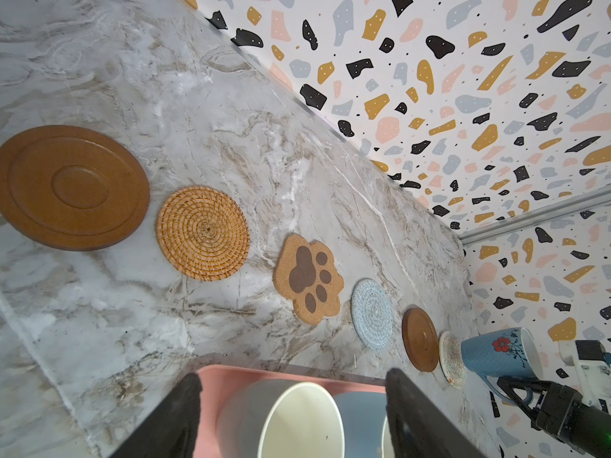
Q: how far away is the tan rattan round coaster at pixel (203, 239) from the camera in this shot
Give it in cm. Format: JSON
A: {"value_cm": 29}
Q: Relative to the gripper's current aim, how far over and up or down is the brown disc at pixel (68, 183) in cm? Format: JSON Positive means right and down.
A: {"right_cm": -19, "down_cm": -3}
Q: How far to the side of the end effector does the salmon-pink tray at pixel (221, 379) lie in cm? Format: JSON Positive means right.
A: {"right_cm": -7}
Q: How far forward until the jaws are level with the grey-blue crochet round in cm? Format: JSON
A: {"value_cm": 27}
